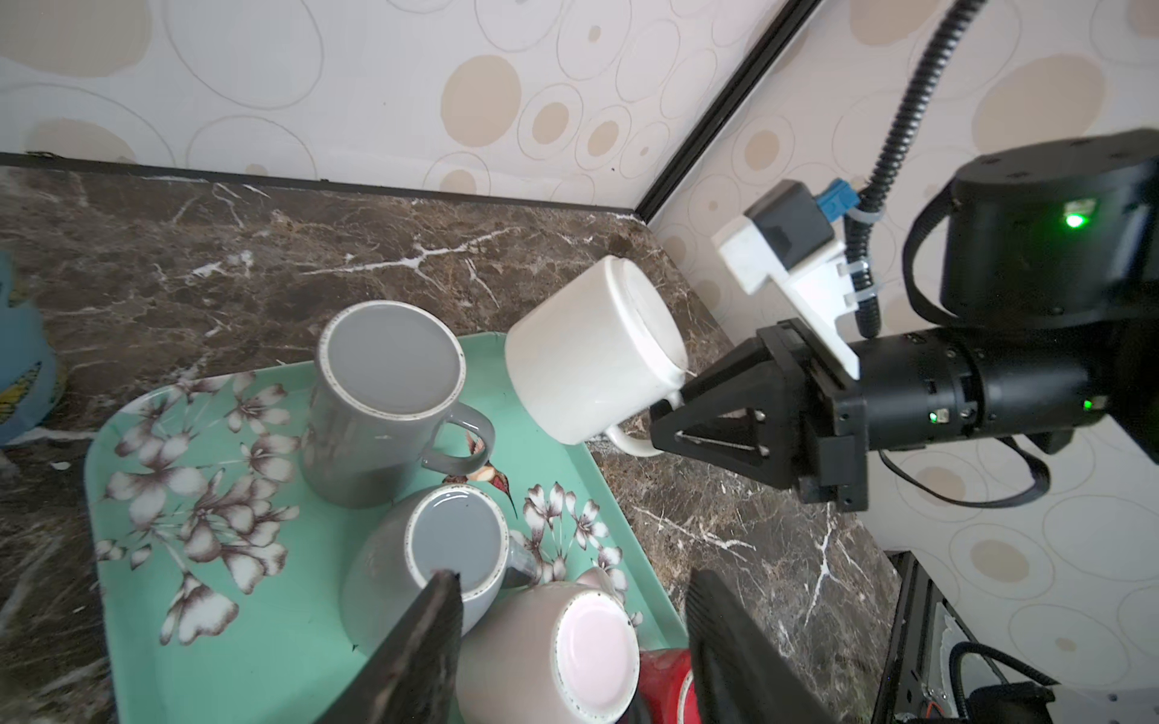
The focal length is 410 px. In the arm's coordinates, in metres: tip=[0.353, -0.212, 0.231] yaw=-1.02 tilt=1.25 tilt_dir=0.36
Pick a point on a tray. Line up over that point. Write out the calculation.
Tray: pixel (280, 657)
Where the gripper would land: (387, 685)
Offset right in the picture ≈ -0.059 m
Offset up in the picture ≈ 0.009 m
Picture right, in the arm's axes = (cos(yaw), sin(yaw)) = (cos(-1.02), sin(-1.02)) = (0.523, -0.852)
Picture up, in the arm's axes = (-sin(yaw), cos(yaw)) = (0.852, 0.523)
Move = offset right × picture right + offset up × picture up = -0.059 × (0.523, -0.852) + 0.009 × (0.852, 0.523) = (-0.023, 0.055) m
Goal = tip + move = (0.353, -0.212) + (-0.023, 0.055) = (0.330, -0.157) m
Length of the move = √((-0.023)² + 0.055²) = 0.060 m
Lined up before moving (within 0.02 m)? 0.060 ≥ 0.02, so no
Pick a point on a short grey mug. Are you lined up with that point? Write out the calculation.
Short grey mug: pixel (439, 558)
Where the gripper would land: (387, 685)
Offset right in the picture ≈ -0.008 m (as if seen from straight overhead; perspective puts the point's pixel right of the landing spot)
Offset up in the picture ≈ 0.037 m
Picture right, in the arm's axes = (cos(yaw), sin(yaw)) = (cos(-1.02), sin(-1.02)) = (0.523, -0.852)
Picture up, in the arm's axes = (-sin(yaw), cos(yaw)) = (0.852, 0.523)
Move = offset right × picture right + offset up × picture up = -0.008 × (0.523, -0.852) + 0.037 × (0.852, 0.523) = (0.027, 0.026) m
Goal = tip + move = (0.353, -0.212) + (0.027, 0.026) = (0.380, -0.186) m
Length of the move = √(0.027² + 0.026²) = 0.037 m
Lined up (within 0.02 m)? 0.037 ≥ 0.02, so no
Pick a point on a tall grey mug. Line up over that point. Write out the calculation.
Tall grey mug: pixel (383, 400)
Where the gripper would land: (387, 685)
Offset right in the picture ≈ -0.054 m
Offset up in the picture ≈ 0.098 m
Picture right, in the arm's axes = (cos(yaw), sin(yaw)) = (cos(-1.02), sin(-1.02)) = (0.523, -0.852)
Picture up, in the arm's axes = (-sin(yaw), cos(yaw)) = (0.852, 0.523)
Move = offset right × picture right + offset up × picture up = -0.054 × (0.523, -0.852) + 0.098 × (0.852, 0.523) = (0.055, 0.097) m
Goal = tip + move = (0.353, -0.212) + (0.055, 0.097) = (0.408, -0.115) m
Length of the move = √(0.055² + 0.097²) = 0.112 m
Lined up before moving (within 0.02 m)? 0.112 ≥ 0.02, so no
